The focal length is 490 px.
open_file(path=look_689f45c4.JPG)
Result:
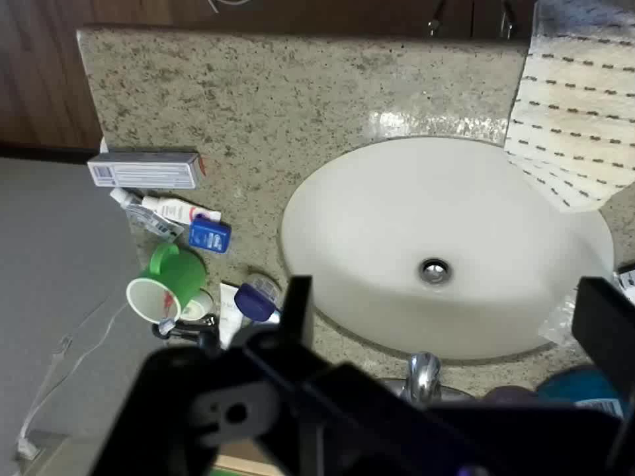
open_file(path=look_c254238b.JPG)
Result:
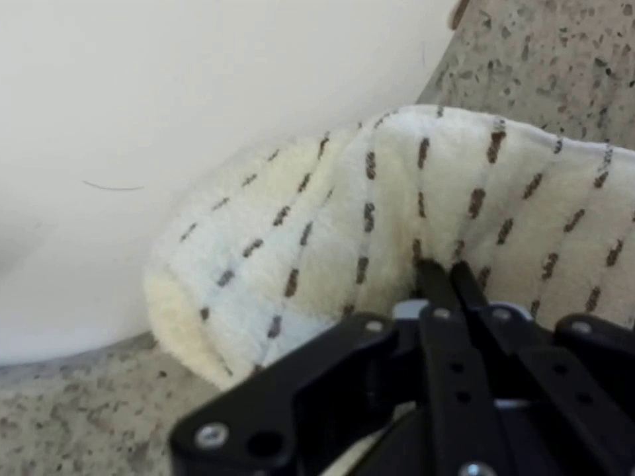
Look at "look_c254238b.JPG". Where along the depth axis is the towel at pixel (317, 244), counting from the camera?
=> About 149 millimeters from the camera.
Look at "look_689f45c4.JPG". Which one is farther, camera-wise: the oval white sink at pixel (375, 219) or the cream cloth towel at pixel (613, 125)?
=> The farther one is the oval white sink.
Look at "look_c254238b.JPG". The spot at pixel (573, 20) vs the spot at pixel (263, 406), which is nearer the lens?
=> It's the spot at pixel (263, 406).
